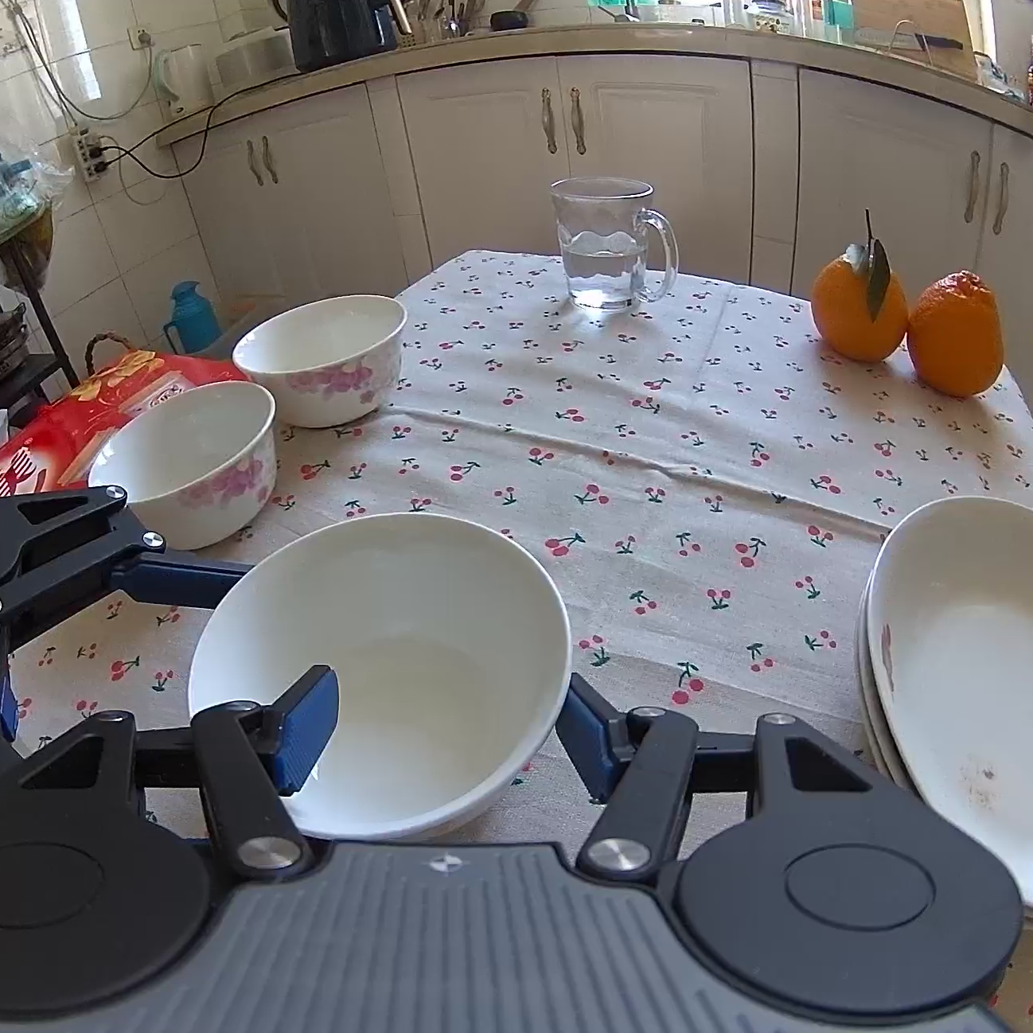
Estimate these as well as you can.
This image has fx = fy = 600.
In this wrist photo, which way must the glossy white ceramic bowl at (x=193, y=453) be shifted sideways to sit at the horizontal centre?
right
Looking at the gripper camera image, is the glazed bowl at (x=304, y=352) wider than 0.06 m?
Yes
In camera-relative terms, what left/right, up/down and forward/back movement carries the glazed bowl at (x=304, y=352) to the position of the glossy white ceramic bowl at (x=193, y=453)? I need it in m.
left 0.053 / down 0.077 / back 0.055
